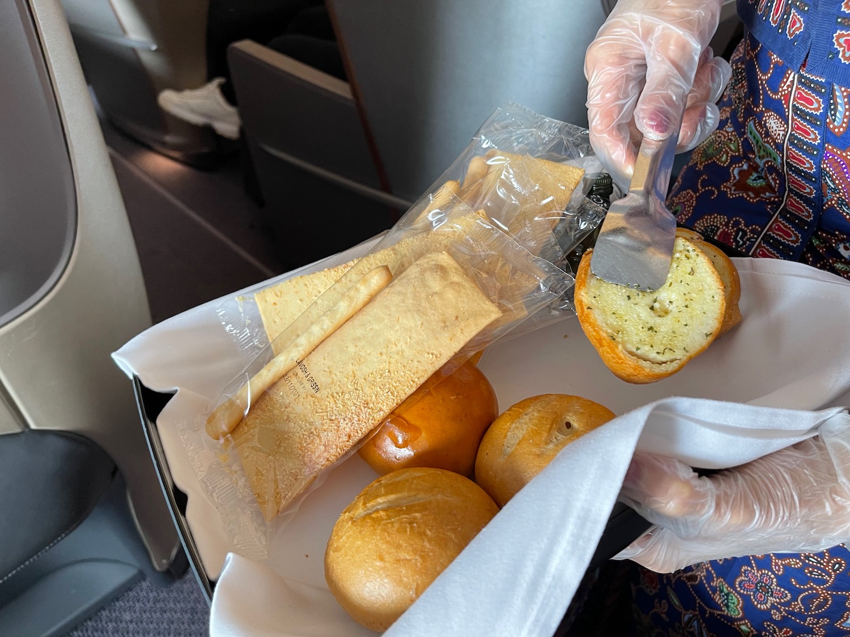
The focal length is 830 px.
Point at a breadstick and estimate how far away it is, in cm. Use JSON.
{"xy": [297, 351], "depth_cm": 40.0}
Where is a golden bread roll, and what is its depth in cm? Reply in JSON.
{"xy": [652, 315], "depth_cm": 42.9}
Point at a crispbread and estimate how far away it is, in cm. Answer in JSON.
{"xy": [360, 377], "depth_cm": 39.1}
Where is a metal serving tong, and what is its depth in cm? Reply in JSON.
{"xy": [639, 223], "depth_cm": 41.1}
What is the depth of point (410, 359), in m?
0.389
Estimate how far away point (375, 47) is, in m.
0.641
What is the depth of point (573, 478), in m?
0.302
